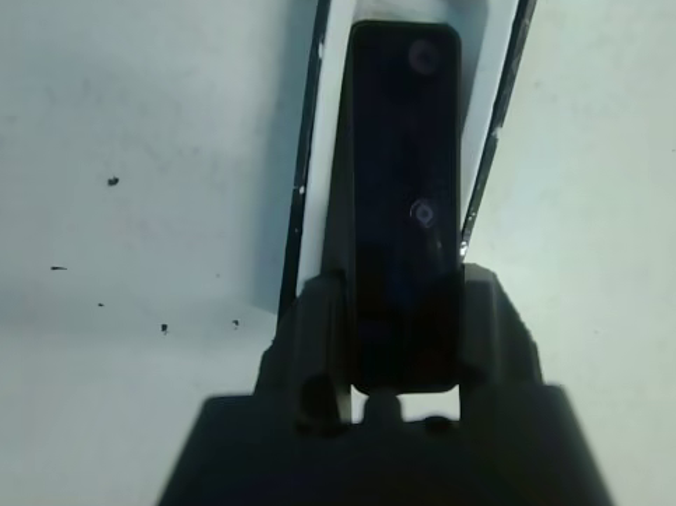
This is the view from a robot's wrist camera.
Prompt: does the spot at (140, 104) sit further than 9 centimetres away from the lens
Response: Yes

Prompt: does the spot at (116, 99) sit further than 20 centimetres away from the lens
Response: No

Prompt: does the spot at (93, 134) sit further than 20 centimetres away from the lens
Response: No

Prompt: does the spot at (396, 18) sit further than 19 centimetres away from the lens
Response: No

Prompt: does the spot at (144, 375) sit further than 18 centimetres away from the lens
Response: No

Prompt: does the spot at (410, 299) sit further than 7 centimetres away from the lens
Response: Yes

